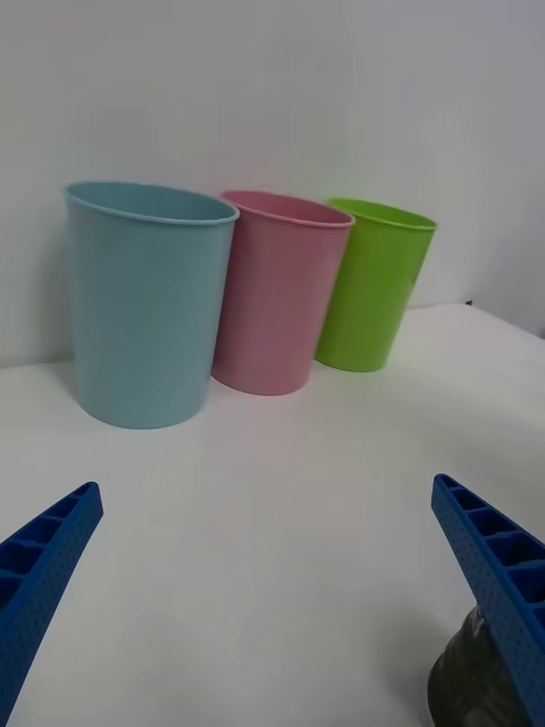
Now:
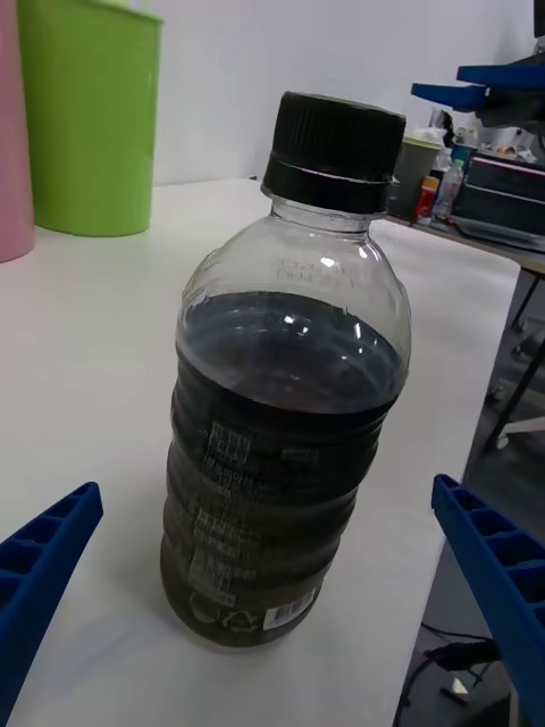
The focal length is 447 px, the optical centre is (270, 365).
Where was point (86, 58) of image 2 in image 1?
[378, 257]
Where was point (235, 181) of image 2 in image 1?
[453, 306]
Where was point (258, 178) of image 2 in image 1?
[473, 303]
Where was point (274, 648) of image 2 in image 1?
out of view
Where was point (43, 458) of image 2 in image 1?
[346, 577]
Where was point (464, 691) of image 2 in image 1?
out of view
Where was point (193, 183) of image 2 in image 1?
[416, 309]
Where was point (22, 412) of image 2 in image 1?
[327, 535]
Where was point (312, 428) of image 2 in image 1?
out of view
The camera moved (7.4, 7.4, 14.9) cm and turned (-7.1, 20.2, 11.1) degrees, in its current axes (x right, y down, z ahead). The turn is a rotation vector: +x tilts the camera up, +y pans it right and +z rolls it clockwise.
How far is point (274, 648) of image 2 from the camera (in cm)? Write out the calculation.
Match in image 1: out of view, so can't triangulate
Depth ≈ 17.2 cm
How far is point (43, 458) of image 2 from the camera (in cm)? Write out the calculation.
Match in image 1: (346, 577)
Lens distortion: small
With the camera's turn undone = (346, 577) rotated by (7.1, -20.2, -11.1) degrees = (220, 508)
Parallax in x = 220 − 43 = 177 px
Pixels from centre = 220 − 270 = -50 px
Depth = (focal length × move right − pixels from centre × move ahead) ÷ parallax = (447 × 7.4 − (-50) × 14.9) ÷ 177 = (3307.8 − (-745)) ÷ 177 = 4052.8 ÷ 177 = 22.9 cm
